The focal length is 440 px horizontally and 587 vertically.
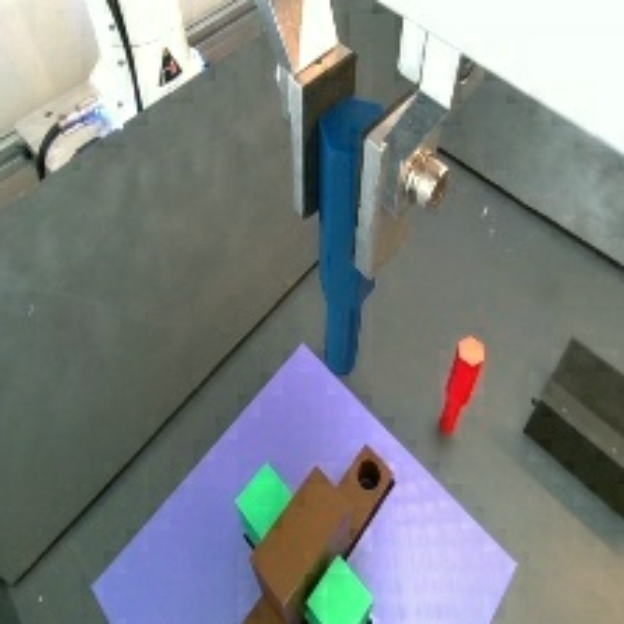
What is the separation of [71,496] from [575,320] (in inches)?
21.67

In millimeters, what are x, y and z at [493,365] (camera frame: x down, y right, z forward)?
(44, 200, 478)

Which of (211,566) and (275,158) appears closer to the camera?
(211,566)

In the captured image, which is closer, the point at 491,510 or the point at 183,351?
the point at 491,510

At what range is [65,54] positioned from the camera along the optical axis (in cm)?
83.9

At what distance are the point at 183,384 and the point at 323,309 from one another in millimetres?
171

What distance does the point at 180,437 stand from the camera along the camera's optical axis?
449mm

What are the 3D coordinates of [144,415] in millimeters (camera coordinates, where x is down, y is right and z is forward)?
(78, -167, 439)

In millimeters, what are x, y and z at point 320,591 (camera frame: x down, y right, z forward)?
(132, 5, 276)

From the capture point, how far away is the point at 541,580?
1.227 feet

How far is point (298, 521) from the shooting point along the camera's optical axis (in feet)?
0.894

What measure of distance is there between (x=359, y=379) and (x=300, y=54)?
1.200 feet

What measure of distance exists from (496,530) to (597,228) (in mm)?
336

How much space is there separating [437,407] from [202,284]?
26.7cm

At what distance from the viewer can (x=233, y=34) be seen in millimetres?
935

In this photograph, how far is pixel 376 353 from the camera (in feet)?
1.605

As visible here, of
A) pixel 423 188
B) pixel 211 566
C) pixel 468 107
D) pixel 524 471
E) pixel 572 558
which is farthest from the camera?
pixel 468 107

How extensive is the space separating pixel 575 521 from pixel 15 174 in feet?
2.968

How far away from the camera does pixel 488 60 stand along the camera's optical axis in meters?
0.071

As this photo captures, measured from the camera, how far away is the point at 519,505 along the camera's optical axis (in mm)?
405

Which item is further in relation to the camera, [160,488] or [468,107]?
[468,107]

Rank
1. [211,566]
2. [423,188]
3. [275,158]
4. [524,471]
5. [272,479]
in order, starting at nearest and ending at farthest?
1. [423,188]
2. [272,479]
3. [211,566]
4. [524,471]
5. [275,158]

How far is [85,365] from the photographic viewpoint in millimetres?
411
